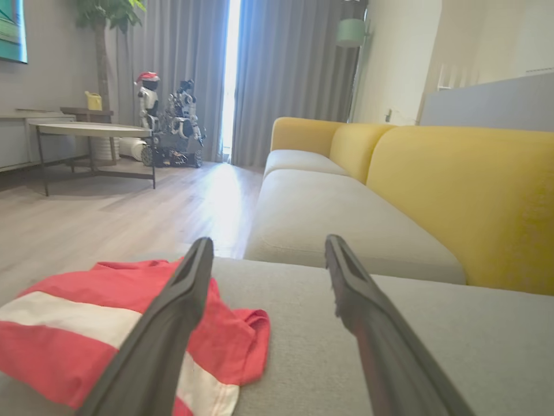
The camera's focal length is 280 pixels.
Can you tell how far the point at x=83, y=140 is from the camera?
8.3 ft
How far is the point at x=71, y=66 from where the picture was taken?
9.0 ft
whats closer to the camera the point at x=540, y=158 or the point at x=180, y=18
The point at x=540, y=158
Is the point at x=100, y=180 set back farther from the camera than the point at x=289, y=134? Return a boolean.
False
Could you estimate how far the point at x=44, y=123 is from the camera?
6.5 ft
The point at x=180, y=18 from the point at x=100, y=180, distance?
7.8 ft
